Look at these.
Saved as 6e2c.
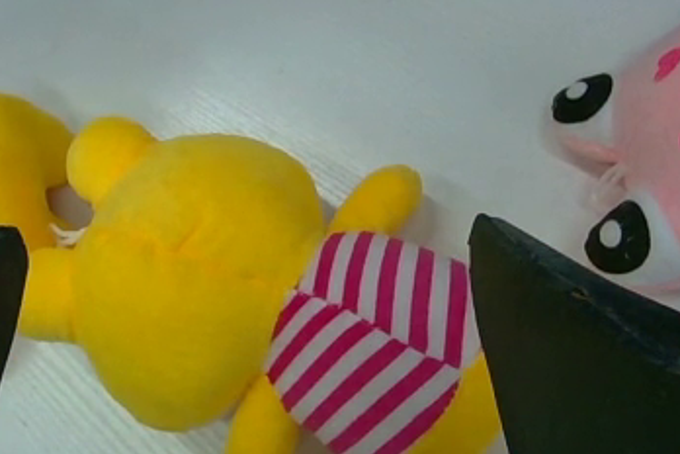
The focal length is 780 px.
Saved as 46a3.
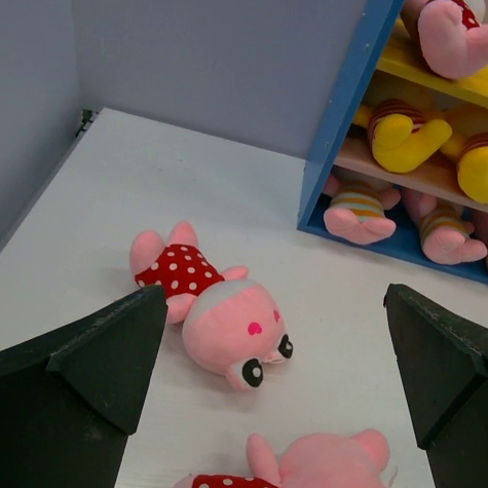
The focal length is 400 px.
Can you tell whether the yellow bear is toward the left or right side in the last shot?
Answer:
right
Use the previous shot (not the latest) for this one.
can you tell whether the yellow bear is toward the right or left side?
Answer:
left
